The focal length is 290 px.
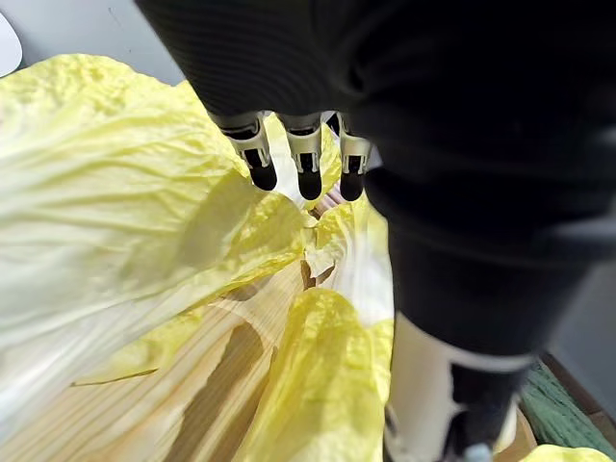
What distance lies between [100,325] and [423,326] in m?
0.17

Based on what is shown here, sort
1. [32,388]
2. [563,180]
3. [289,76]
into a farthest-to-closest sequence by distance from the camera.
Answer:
[32,388]
[289,76]
[563,180]

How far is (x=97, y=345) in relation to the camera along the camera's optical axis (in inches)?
6.08

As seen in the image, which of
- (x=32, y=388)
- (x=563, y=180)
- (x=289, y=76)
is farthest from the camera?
(x=32, y=388)

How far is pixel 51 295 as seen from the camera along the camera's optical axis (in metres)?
0.14

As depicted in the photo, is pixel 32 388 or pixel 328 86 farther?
pixel 32 388

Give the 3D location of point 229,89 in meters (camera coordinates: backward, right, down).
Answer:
(-0.081, -0.024, -0.042)

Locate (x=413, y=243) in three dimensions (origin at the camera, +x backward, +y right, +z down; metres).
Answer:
(-0.064, 0.021, 0.001)

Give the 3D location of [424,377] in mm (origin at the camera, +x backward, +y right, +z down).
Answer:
(-77, 29, 36)

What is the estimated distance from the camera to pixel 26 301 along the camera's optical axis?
0.446 ft

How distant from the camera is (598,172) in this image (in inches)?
1.90

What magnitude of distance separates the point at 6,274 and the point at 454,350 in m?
0.19

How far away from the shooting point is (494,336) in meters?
0.07

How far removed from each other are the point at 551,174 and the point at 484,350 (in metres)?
0.04

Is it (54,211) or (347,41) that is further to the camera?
(54,211)

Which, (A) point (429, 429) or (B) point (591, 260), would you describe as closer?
(B) point (591, 260)

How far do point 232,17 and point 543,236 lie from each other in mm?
74

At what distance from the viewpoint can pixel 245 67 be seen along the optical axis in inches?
2.85

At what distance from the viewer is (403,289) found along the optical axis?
0.07 metres

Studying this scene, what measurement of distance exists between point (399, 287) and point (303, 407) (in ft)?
0.52

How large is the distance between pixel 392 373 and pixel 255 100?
0.09 meters

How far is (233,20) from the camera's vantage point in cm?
6.1

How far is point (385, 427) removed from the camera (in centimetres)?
9.8
